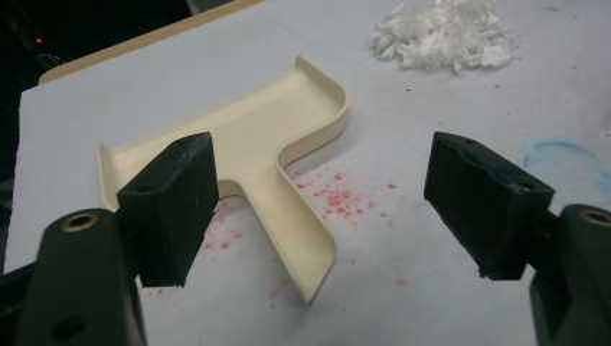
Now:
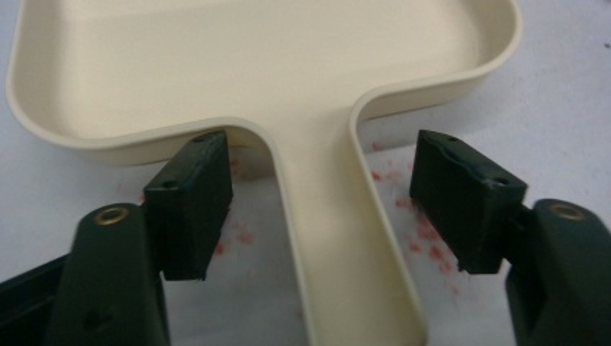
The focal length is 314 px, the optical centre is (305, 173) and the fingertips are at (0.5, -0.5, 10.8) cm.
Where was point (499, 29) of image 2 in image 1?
[342, 99]
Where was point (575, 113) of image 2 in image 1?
[399, 124]
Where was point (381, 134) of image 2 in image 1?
[299, 167]
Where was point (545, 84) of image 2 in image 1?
[380, 116]
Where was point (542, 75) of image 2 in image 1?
[378, 113]
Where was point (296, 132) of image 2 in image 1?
[255, 180]
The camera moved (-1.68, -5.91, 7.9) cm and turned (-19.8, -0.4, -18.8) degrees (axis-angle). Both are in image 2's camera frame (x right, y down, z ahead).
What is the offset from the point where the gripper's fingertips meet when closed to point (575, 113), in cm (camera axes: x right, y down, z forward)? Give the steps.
Same point in image 1: (399, 124)
Lens distortion: small
Without the rotation = (399, 124) rotated by (19.8, 0.4, 18.8) degrees = (442, 43)
Disparity in x = 442 - 575 = -133 px
Pixels from centre = 442 - 305 = 137 px
Depth = (focal length * move right - pixels from centre * move ahead) / disparity = (314 * (-1.68) - 137 * 7.9) / (-133) = (-527.52 - 1082.3) / (-133) = -1609.82 / (-133) = 12.1 cm
Right of the camera = (x - centre x) * depth / focal length = (575 - 305) * 12.1 / 314 = 10.4 cm
Down from the camera = (y - centre y) * depth / focal length = (113 - 173) * 12.1 / 314 = -2.3 cm
Offset = (right, down, depth) - fingertips = (10.4, -2.3, 12.1) - (0.5, -0.5, 10.8) = (9.9, -1.8, 1.3) cm
Would the fingertips close on that exact spot? no
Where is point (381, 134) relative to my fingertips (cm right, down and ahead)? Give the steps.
Same point in image 1: (299, 167)
Lens distortion: small
Without the rotation = (299, 167) rotated by (19.8, 0.4, 18.8) degrees = (322, 54)
Disparity in y = 54 - 134 = -80 px
Pixels from centre = 54 - 173 = -119 px
Depth = (focal length * move down - pixels from centre * move ahead) / disparity = (314 * (-5.91) - (-119) * 7.9) / (-80) = (-1855.74 - (-940.1)) / (-80) = -915.64 / (-80) = 11.4 cm
Right of the camera = (x - centre x) * depth / focal length = (381 - 305) * 11.4 / 314 = 2.8 cm
Down from the camera = (y - centre y) * depth / focal length = (134 - 173) * 11.4 / 314 = -1.4 cm
Offset = (right, down, depth) - fingertips = (2.8, -1.4, 11.4) - (0.5, -0.5, 10.8) = (2.3, -0.9, 0.6) cm
Would the fingertips close on that exact spot? maybe
